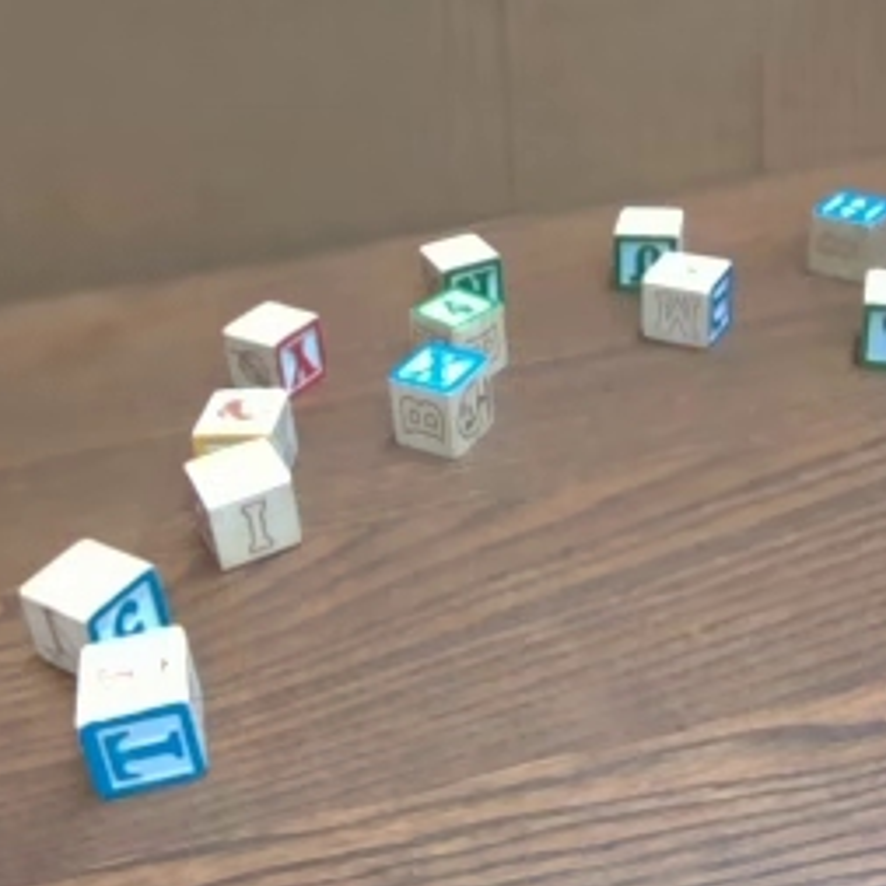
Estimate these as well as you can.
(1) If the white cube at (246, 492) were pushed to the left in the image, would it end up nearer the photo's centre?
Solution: no
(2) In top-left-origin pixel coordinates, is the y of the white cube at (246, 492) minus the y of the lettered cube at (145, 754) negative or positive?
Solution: negative
